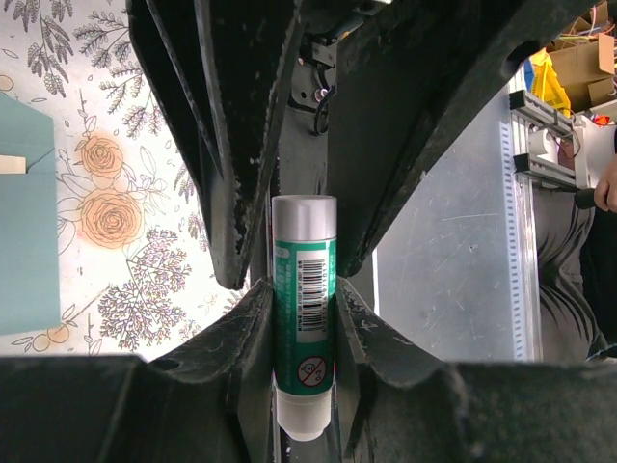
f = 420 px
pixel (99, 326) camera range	27 centimeters.
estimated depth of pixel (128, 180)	29 centimeters.
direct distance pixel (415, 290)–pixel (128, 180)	34 centimeters.
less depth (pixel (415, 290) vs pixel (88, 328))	Pixel (88, 328).
